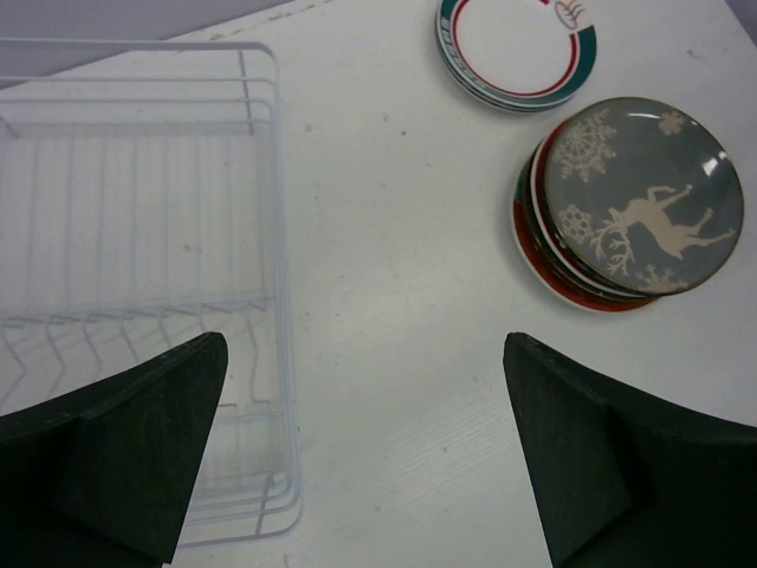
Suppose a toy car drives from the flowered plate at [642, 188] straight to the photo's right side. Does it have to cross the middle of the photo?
no
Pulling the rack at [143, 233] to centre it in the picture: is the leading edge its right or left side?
right
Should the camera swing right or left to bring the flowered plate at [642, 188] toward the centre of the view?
right
